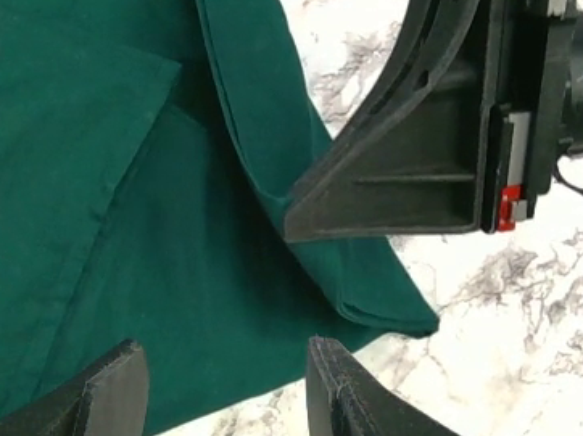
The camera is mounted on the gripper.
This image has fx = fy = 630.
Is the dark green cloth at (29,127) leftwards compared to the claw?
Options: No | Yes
Yes
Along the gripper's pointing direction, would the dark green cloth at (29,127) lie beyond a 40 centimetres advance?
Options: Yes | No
No
